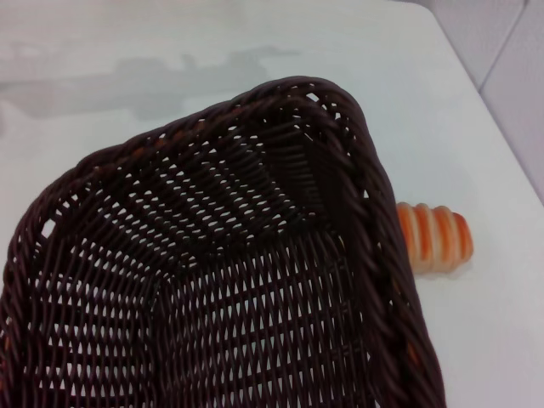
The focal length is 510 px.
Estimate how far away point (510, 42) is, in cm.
57.8
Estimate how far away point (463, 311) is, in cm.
43.5
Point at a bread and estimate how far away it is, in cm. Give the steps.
Location: (433, 239)
Edge pixels: (431, 208), (446, 272)
Span in the image = √((446 - 431)² + (272 - 208)²) = 66 px
Real span ≈ 5.5 cm
Distance from the camera = focal length · real span / span in the image = 510 · 5.5 / 66 = 42.5 cm
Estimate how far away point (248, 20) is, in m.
0.666
